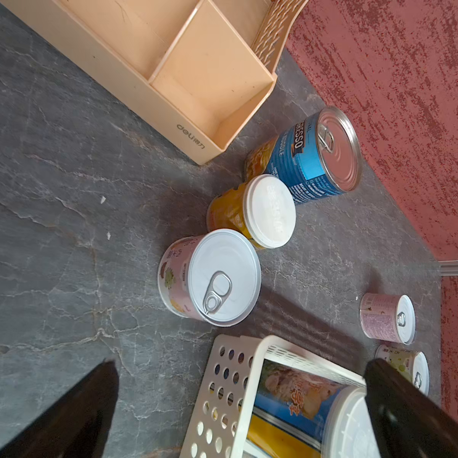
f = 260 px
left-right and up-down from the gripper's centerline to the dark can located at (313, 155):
Right: 0.070 metres, then up: 0.035 metres
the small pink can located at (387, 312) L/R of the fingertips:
Right
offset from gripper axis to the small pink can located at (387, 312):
Right: 0.243 metres, then down: 0.222 metres
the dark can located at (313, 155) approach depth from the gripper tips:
0.186 metres
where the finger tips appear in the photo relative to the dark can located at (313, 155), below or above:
Below
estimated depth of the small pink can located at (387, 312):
0.426 metres
